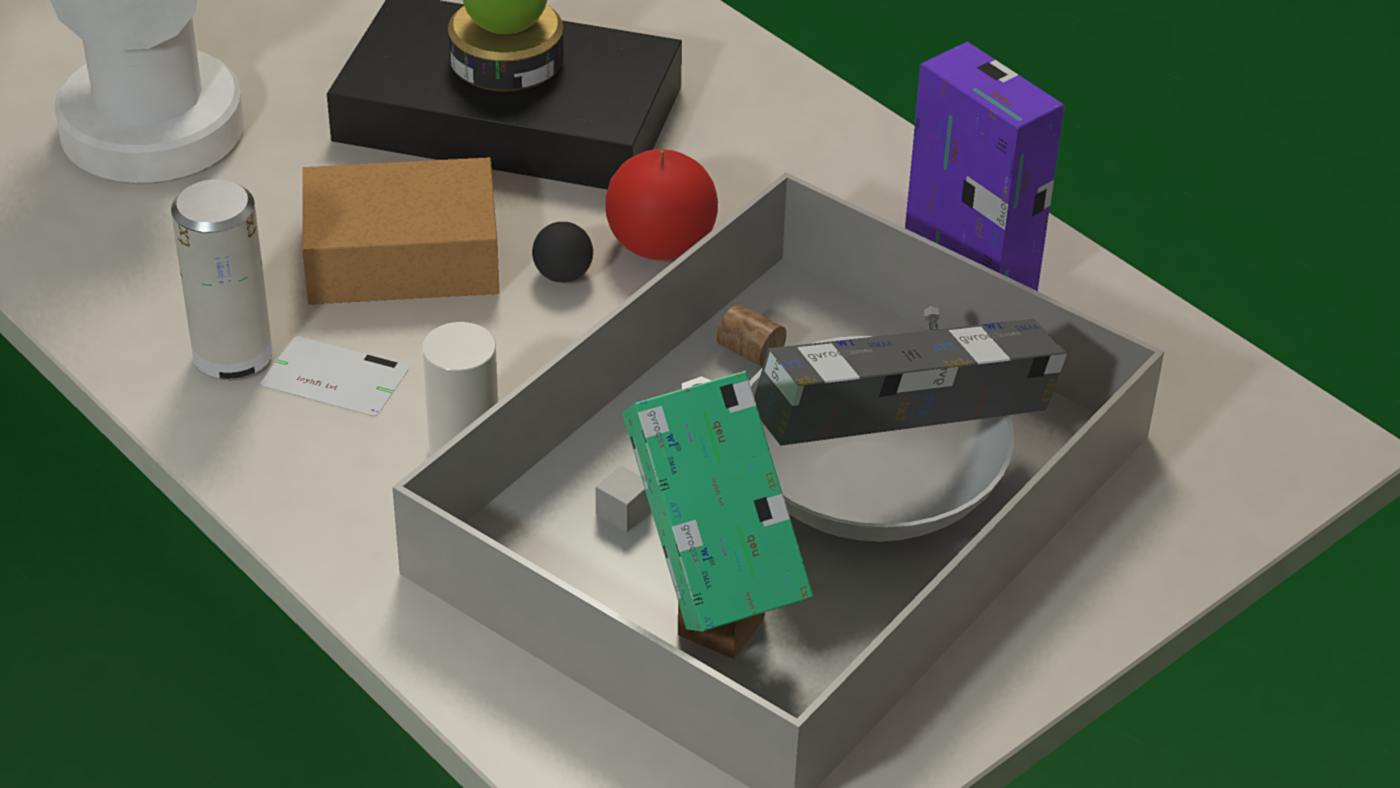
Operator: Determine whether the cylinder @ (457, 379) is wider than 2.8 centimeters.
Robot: Yes
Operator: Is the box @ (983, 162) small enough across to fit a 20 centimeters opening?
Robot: Yes
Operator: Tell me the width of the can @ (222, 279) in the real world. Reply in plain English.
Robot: 5 centimeters or so.
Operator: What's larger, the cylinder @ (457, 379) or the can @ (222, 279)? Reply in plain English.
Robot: The can.
